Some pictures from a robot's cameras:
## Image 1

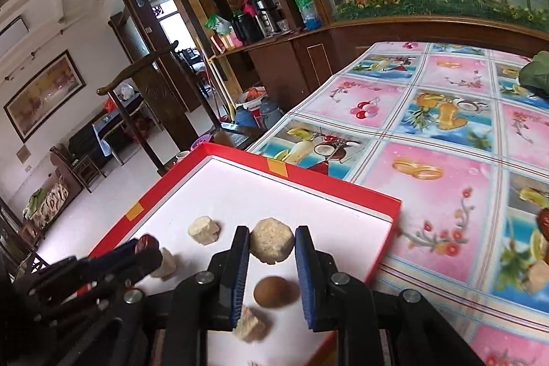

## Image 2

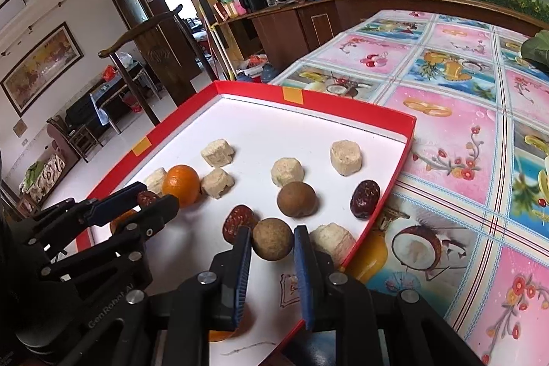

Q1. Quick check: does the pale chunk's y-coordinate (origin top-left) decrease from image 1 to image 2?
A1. yes

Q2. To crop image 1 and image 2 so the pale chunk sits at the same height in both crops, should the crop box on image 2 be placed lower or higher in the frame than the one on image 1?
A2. higher

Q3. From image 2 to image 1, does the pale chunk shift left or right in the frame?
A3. left

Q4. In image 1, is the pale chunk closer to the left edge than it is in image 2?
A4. yes

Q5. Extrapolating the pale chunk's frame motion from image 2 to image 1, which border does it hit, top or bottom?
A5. bottom

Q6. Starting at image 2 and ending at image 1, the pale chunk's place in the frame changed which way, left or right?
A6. left

